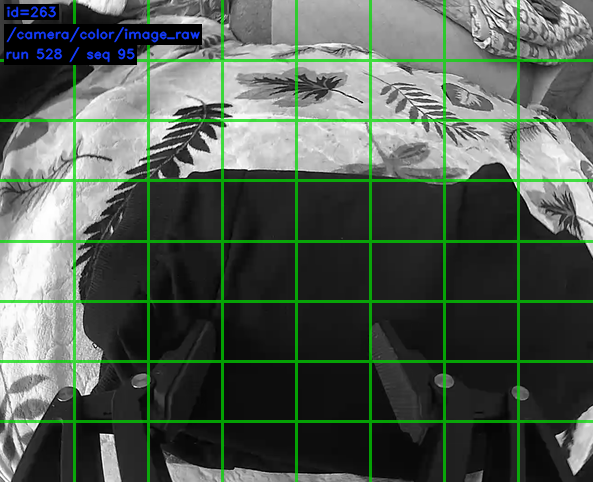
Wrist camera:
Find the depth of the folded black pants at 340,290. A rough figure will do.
Maybe 13 cm.
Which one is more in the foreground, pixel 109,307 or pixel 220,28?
Pixel 109,307 is in front.
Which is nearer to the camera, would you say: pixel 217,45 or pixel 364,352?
Pixel 364,352 is closer to the camera.
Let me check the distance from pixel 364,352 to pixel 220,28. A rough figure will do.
My estimate is 63 cm.
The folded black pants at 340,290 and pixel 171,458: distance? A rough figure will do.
Somewhere around 12 cm.
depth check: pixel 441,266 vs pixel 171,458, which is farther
Pixel 441,266, by depth.
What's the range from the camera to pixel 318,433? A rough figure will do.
Roughly 9 cm from the viewpoint.
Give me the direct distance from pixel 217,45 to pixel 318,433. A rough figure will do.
Roughly 56 cm.
